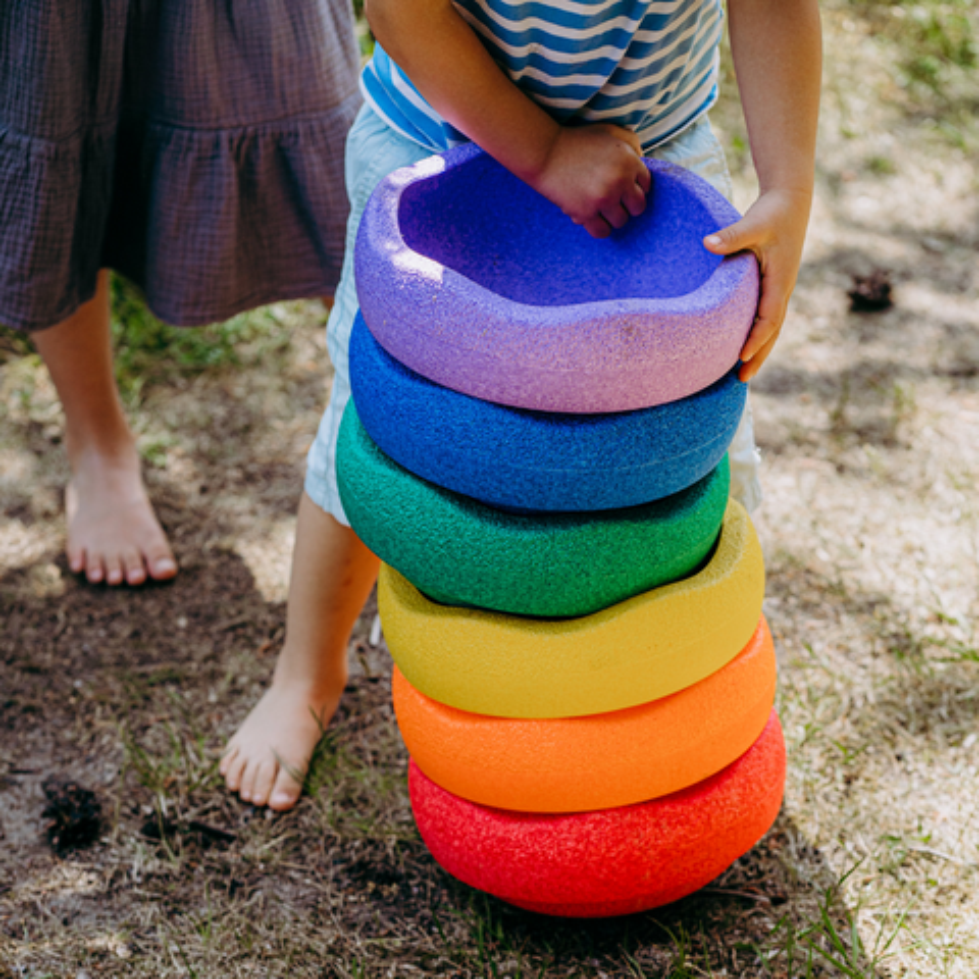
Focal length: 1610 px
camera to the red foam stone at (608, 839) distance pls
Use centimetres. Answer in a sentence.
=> The depth is 119.7 centimeters.
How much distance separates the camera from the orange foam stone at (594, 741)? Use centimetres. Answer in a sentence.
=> I'd estimate 118.0 centimeters.
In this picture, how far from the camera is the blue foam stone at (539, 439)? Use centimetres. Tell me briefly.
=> About 107.7 centimeters from the camera.
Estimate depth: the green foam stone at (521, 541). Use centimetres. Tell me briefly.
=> About 112.5 centimeters from the camera.
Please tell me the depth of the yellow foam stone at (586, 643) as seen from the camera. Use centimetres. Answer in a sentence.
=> I'd say 115.6 centimeters.
